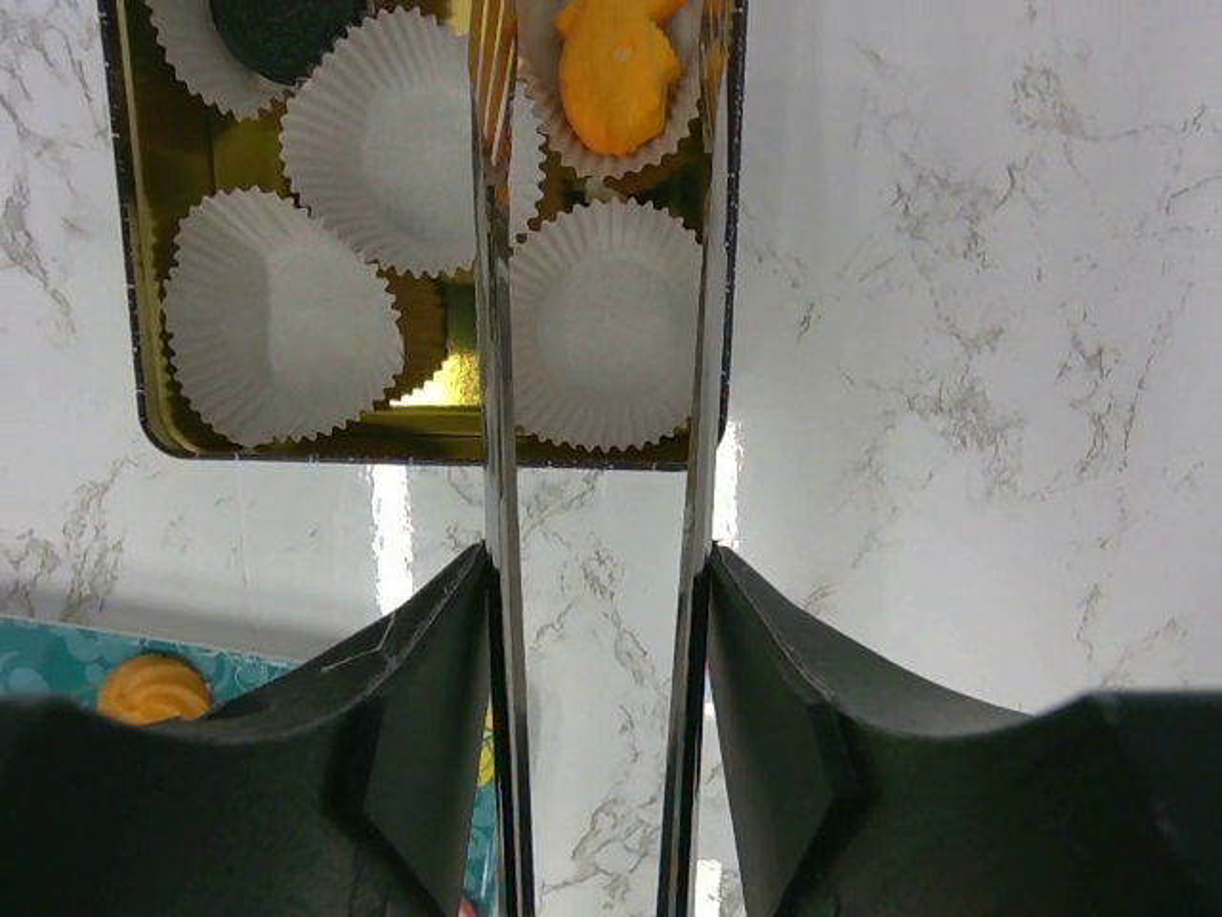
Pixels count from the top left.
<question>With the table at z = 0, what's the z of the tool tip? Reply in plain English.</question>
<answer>I'd estimate 11.9 centimetres.</answer>
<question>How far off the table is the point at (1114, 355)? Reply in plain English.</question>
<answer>Its height is 0.0 centimetres.</answer>
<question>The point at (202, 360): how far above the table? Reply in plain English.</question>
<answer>It's 3.7 centimetres up.</answer>
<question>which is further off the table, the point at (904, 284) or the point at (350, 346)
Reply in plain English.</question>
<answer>The point at (350, 346) is higher.</answer>
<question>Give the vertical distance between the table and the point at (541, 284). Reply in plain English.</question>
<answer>Its height is 3.3 centimetres.</answer>
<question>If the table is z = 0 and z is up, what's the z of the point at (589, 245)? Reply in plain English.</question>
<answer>Its height is 3.1 centimetres.</answer>
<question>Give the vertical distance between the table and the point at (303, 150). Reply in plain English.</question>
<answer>Its height is 3.4 centimetres.</answer>
